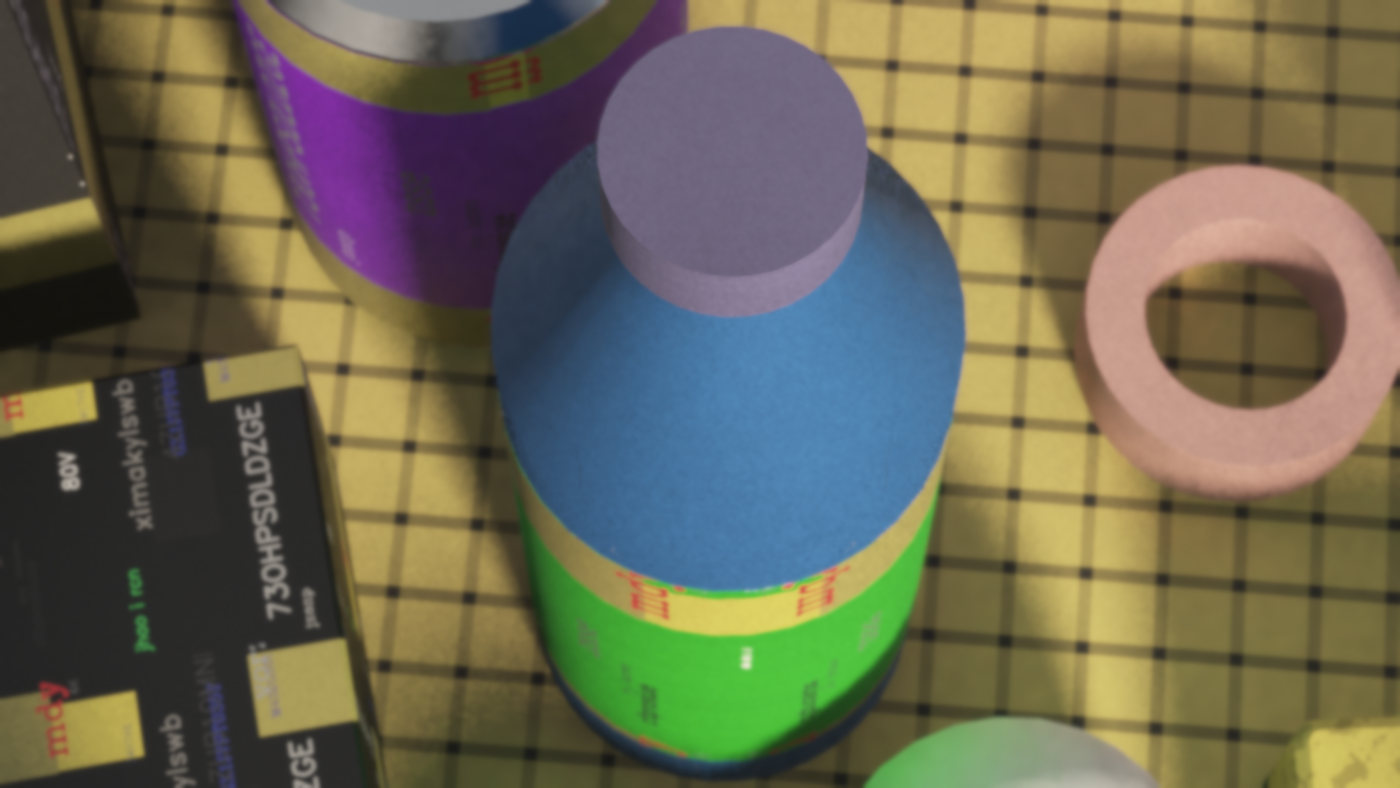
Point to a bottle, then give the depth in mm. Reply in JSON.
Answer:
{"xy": [726, 408], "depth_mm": 429}

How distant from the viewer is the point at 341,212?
0.55 m

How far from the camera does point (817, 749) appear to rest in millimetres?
567

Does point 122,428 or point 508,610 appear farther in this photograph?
point 508,610

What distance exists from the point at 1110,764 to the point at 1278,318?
10.3cm

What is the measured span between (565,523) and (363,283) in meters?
0.12

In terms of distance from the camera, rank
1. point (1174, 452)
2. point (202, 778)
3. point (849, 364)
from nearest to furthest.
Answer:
point (849, 364)
point (202, 778)
point (1174, 452)

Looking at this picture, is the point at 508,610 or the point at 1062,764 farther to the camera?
the point at 508,610

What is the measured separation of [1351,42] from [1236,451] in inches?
3.31

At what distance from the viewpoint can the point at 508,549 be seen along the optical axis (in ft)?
1.91

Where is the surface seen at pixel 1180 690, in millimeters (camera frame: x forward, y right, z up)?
(575, 76, -47)

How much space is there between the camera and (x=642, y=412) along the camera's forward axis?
1.421ft

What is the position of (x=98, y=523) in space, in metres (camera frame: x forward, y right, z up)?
(0.519, -0.086, -0.018)

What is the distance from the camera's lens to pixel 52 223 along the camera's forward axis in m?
0.55

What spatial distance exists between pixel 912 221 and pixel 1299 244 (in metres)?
0.15

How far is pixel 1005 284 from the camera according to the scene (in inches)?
23.50

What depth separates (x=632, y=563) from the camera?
0.46 m

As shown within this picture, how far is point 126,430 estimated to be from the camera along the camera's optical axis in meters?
0.52
